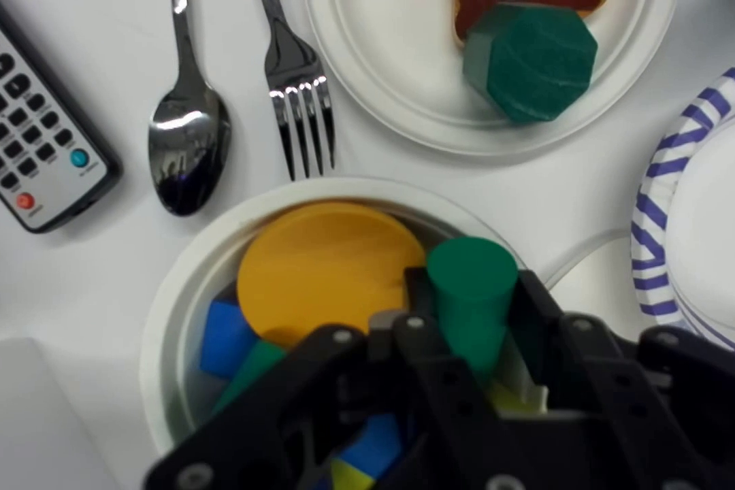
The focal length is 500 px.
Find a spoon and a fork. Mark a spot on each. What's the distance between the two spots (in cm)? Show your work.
Spoon: pixel (190, 142), depth ≈ 20.4 cm
Fork: pixel (298, 89), depth ≈ 21.5 cm
Offset across the image ≈ 4.9 cm
Depth offset = 21.5 - 20.4 = 1.1 cm
Straight-line distance = √(offset across the image² + depth offset²) = √(4.9² + 1.1²) = 5.0 cm
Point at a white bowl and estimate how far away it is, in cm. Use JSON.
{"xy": [158, 360], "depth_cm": 18.2}
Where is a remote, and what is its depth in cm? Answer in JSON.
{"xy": [19, 115], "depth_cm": 20.4}
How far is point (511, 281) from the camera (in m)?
0.152
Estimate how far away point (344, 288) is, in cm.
17.9
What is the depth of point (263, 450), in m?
0.085
